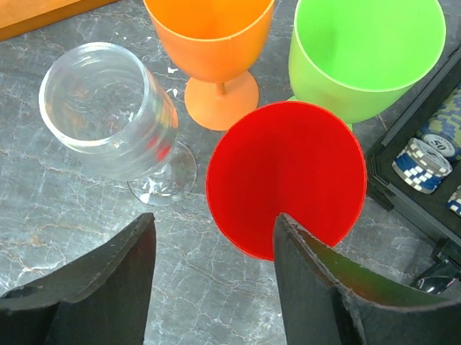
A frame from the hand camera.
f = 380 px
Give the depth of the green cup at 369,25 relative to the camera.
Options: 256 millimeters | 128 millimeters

256 millimeters

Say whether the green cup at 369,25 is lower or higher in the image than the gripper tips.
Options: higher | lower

higher

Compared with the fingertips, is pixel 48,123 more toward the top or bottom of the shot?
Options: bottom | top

top

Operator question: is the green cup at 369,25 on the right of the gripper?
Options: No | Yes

Yes

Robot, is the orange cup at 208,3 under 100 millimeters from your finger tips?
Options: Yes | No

No

